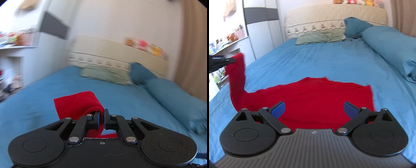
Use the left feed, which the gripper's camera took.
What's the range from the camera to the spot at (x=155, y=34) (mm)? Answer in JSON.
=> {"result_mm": 1432}
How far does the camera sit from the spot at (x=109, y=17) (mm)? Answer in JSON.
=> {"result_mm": 1396}
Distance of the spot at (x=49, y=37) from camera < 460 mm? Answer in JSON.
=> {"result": false}
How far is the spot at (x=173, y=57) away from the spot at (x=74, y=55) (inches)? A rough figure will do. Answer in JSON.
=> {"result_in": 78}
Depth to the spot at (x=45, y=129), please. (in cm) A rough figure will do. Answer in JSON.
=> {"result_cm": 7}
